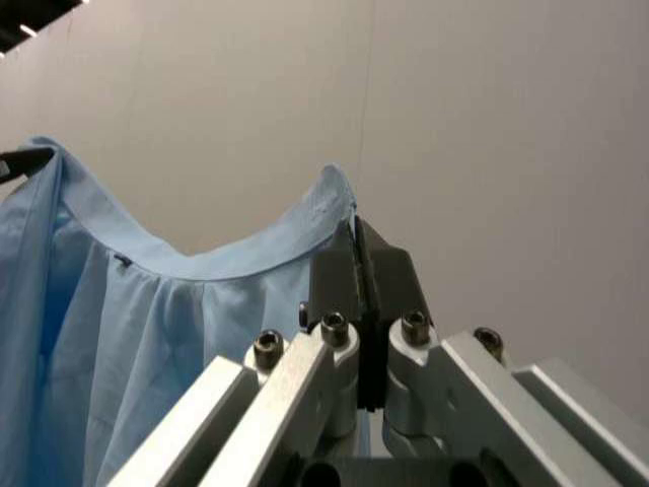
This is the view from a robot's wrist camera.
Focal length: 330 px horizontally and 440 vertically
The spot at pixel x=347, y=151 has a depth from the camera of 32.9 inches.
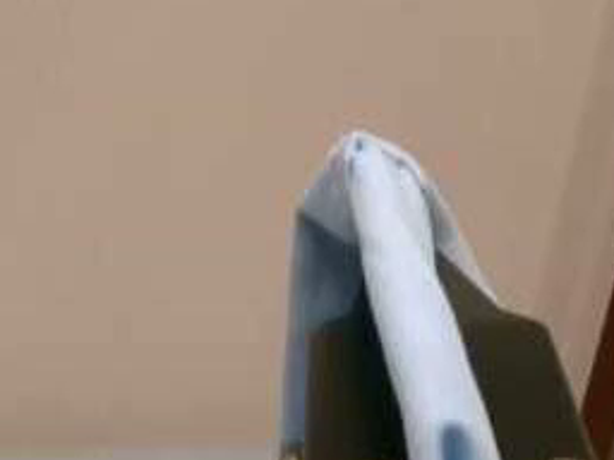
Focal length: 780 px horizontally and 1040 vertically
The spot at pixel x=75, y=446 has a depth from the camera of 22.0 inches.
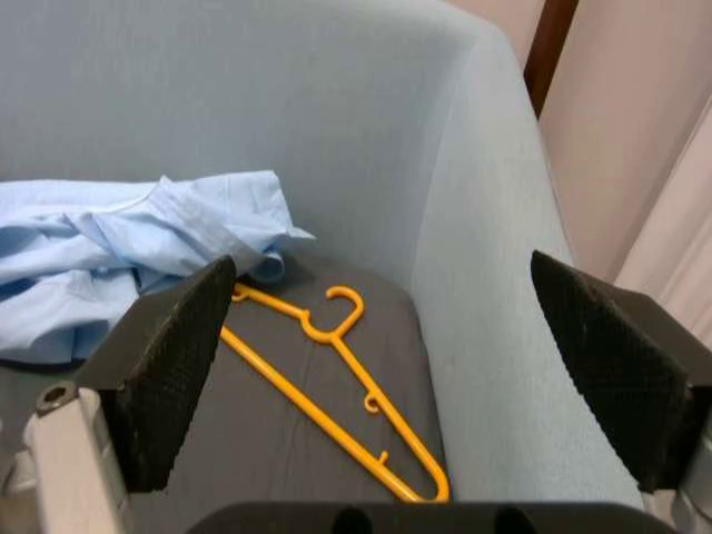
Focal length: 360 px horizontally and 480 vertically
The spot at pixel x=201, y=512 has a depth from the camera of 12.9 inches.
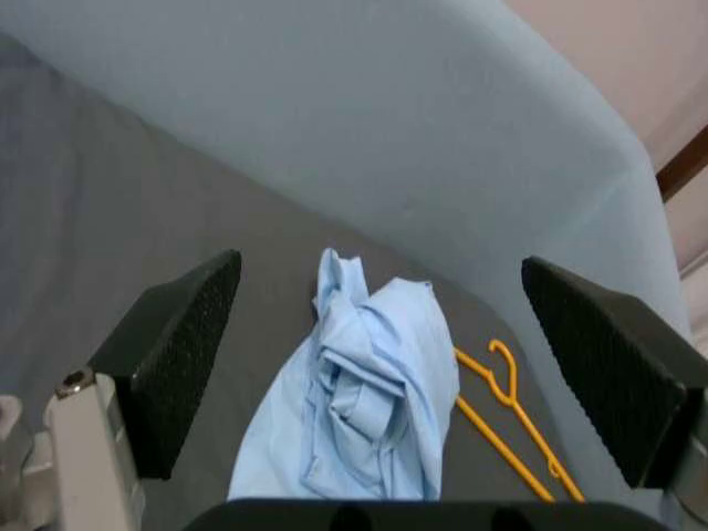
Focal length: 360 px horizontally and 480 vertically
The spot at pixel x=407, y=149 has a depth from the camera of 25.6 inches.
